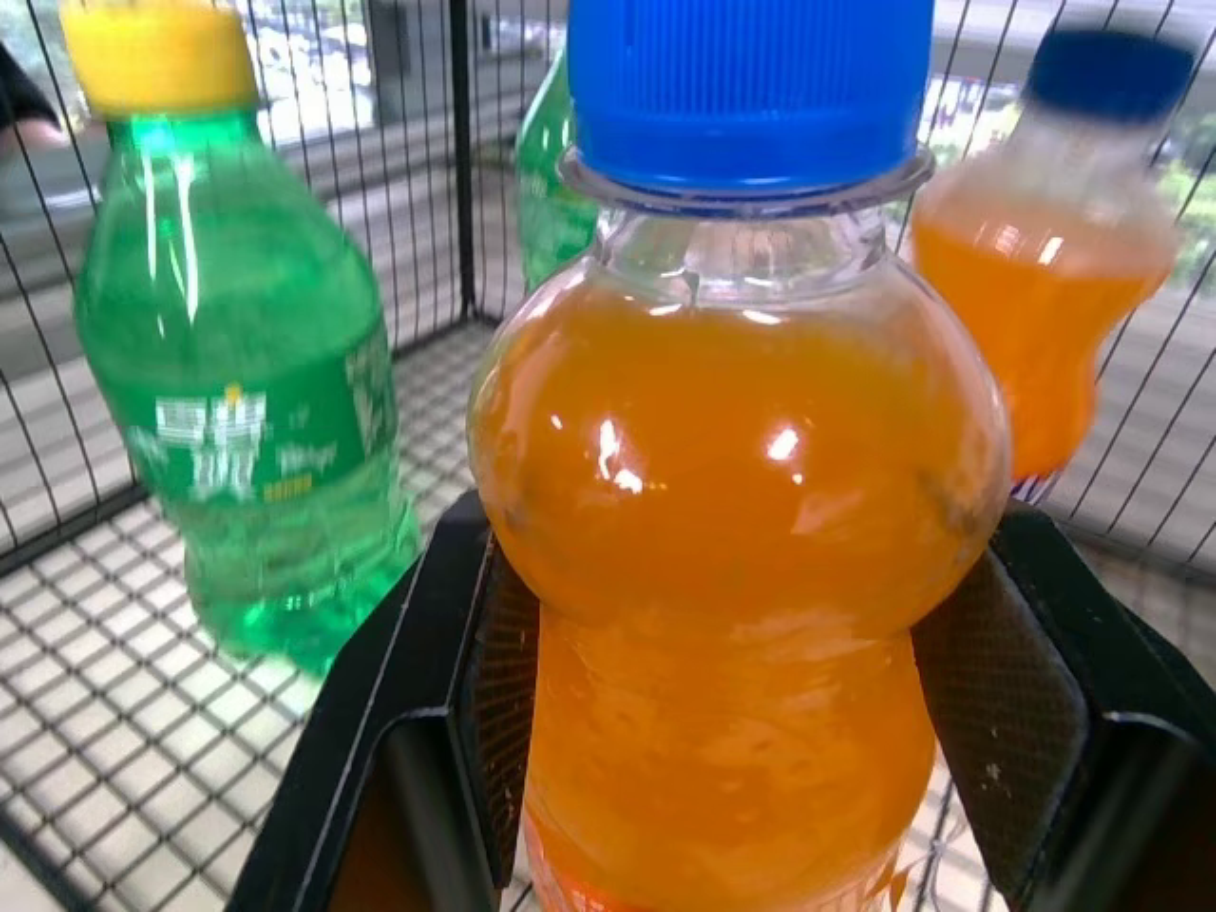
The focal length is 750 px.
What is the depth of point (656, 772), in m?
0.083
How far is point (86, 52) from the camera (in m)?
0.132
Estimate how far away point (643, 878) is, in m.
0.091
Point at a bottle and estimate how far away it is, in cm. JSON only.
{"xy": [230, 322], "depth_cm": 15.1}
